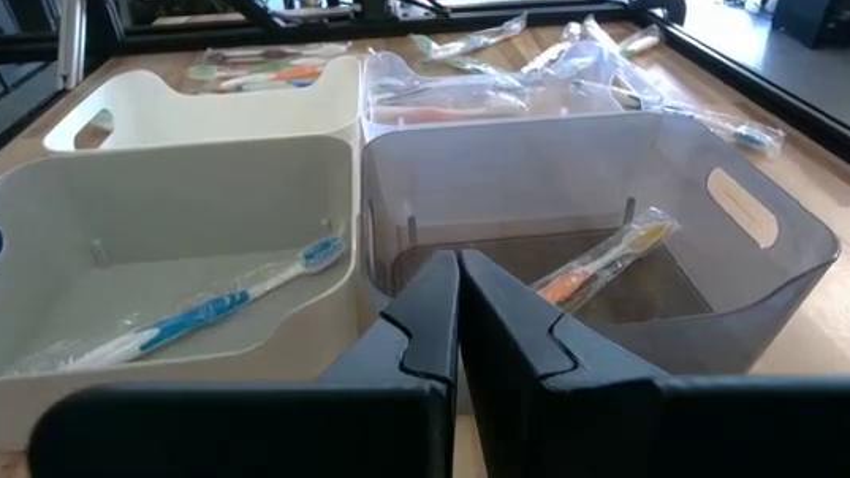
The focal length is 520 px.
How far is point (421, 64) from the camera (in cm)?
60.9
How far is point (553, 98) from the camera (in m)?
0.484
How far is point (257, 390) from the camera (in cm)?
3.6
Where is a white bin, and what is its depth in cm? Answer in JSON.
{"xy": [151, 116], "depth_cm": 41.3}
